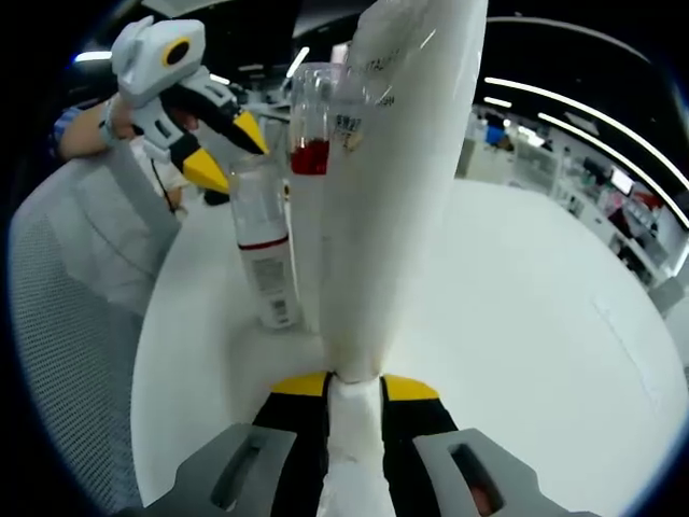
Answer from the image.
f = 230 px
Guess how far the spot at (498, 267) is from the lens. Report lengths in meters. 0.256 m
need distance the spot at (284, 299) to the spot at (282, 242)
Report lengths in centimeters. 4.3 cm
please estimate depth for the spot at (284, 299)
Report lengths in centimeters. 14.0 cm
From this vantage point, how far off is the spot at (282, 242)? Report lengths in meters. 0.115 m
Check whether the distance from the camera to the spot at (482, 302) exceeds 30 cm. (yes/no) no
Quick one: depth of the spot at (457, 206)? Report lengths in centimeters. 38.7 cm
